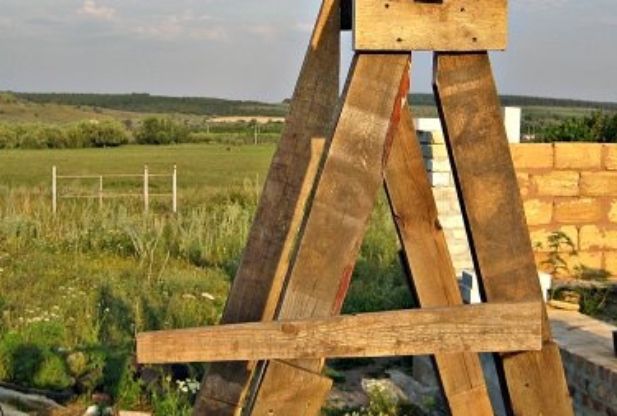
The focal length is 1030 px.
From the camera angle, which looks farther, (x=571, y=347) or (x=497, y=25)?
(x=571, y=347)

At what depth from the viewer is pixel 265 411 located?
2988mm

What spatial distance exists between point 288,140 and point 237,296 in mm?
550

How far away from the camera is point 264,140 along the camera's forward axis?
69.5m

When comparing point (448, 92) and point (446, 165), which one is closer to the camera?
point (448, 92)

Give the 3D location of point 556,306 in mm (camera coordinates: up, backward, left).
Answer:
(-775, -8062, -1950)

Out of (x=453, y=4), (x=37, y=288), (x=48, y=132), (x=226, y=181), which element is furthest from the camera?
(x=48, y=132)

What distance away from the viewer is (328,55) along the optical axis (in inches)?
137

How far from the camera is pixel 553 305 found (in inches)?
319

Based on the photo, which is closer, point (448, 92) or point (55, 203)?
point (448, 92)

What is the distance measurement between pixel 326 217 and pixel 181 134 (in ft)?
217

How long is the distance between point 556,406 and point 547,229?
6.89m

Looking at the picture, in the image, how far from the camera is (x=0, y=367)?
863 cm

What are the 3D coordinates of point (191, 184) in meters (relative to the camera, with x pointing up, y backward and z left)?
(0.77, -34.38, 3.87)

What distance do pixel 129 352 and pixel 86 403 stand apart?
902mm

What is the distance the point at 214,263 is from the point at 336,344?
1078cm

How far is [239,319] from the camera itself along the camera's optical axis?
132 inches

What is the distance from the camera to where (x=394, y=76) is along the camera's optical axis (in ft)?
9.74

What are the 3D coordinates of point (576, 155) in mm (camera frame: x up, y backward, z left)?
(504, -9786, -2577)

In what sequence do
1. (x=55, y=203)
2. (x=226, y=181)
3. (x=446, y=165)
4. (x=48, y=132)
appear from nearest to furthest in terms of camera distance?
(x=446, y=165), (x=55, y=203), (x=226, y=181), (x=48, y=132)

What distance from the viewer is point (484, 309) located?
290cm

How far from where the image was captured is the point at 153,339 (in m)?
2.94

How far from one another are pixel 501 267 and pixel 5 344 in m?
6.67
